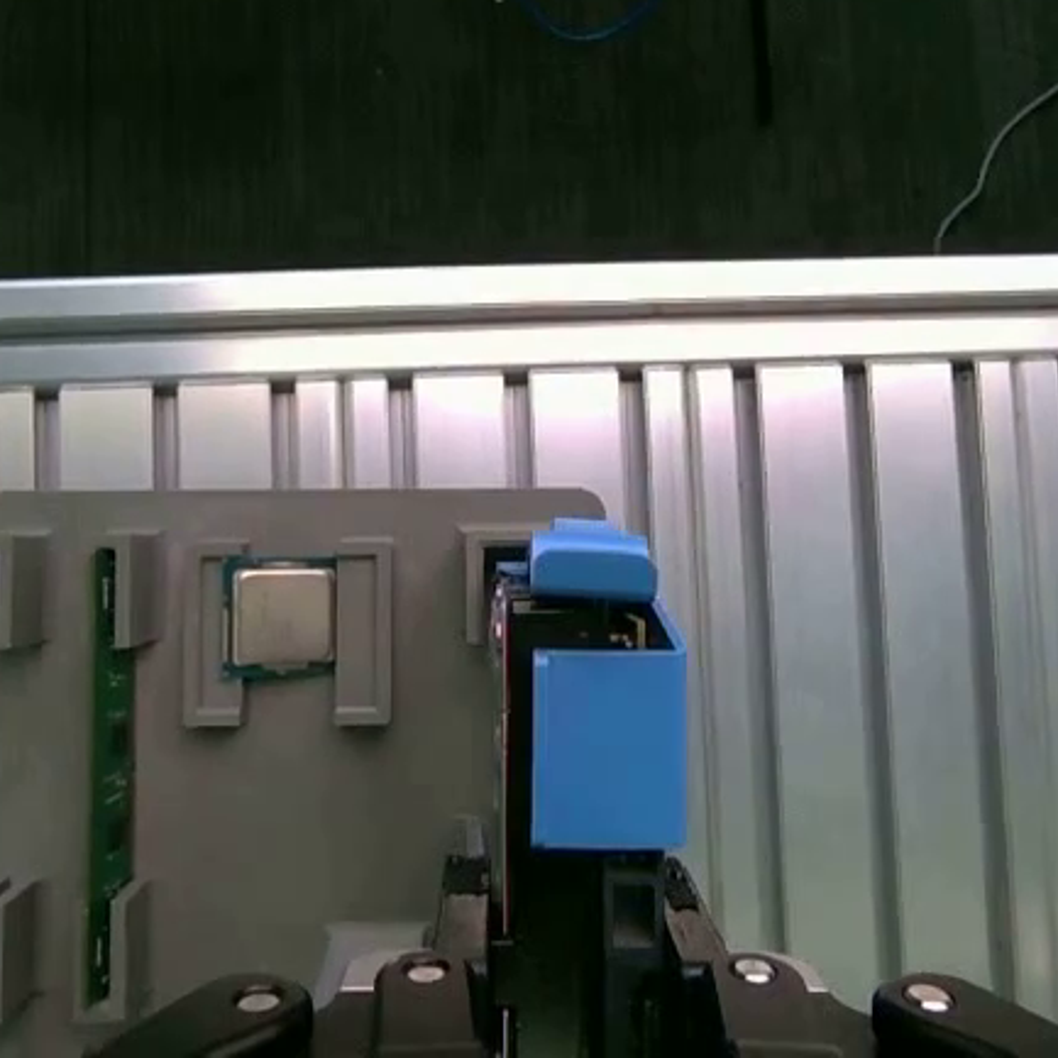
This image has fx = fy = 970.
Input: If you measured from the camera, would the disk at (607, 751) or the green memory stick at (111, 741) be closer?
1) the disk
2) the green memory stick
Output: 1
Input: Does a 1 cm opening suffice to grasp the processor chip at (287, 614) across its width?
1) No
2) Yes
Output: 1
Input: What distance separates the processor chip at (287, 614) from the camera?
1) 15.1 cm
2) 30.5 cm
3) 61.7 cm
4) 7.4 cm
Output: 2
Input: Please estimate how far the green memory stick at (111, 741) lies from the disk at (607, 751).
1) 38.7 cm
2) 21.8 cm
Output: 2
